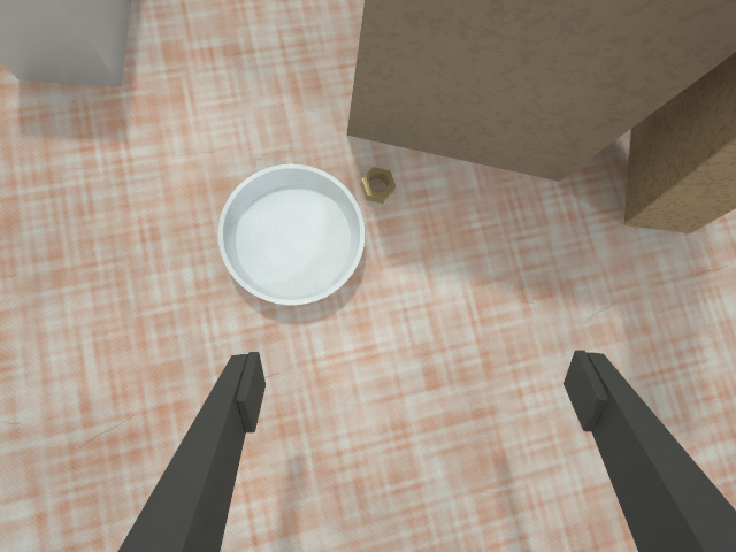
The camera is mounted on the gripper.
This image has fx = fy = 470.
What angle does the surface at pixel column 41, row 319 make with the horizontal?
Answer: 0°
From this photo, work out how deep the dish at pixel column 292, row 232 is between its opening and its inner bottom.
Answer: 1.1 cm
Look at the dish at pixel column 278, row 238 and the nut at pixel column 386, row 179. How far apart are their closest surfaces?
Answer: 0.9 cm
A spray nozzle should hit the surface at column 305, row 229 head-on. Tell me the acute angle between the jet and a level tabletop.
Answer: 90°
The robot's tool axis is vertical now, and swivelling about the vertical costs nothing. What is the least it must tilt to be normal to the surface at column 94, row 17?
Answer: 90°
